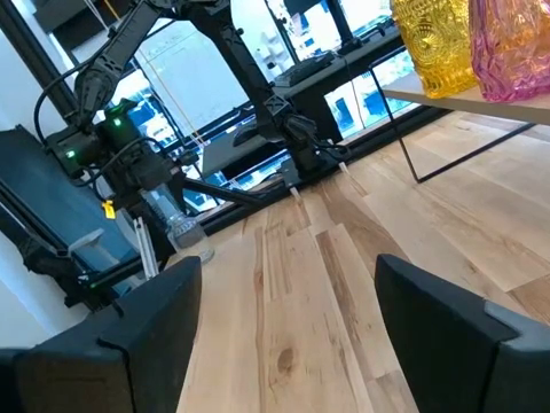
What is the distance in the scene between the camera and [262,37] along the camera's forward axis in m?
3.216

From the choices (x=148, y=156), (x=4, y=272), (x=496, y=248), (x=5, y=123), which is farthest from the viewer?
(x=5, y=123)

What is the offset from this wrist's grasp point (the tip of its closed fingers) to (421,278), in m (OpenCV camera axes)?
(0.030, -0.002, -0.020)

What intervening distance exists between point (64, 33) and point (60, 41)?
0.286ft

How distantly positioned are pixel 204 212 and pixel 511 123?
0.623 meters

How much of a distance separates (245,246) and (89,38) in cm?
363.3

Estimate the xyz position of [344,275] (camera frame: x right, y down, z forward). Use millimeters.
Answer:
(79, 80, 435)

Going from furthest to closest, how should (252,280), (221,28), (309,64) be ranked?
(309,64) > (221,28) > (252,280)

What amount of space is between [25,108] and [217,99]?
1769mm

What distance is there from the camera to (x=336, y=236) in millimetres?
523

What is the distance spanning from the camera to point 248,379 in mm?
363

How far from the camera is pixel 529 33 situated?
230mm

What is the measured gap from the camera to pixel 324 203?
64.4 centimetres

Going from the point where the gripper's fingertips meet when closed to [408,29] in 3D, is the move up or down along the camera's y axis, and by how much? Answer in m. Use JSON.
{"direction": "up", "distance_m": 0.174}

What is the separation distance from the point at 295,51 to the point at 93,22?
194.6 cm

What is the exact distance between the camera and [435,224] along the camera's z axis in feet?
1.434

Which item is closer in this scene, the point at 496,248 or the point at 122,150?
the point at 496,248

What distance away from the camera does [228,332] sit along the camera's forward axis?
0.446 metres

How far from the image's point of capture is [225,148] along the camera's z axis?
4.210 ft

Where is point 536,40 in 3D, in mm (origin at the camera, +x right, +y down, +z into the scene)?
(156, -99, 230)

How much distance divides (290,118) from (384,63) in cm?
55.1

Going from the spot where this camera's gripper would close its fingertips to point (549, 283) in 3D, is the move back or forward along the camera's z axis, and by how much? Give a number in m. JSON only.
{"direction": "forward", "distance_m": 0.187}

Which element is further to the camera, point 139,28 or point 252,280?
point 139,28

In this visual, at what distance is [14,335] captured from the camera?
2.672 m

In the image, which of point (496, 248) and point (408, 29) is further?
point (496, 248)

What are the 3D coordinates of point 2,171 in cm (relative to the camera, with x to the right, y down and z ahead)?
(-214.9, -27.6, 279.8)

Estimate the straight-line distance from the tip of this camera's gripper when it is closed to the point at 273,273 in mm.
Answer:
419
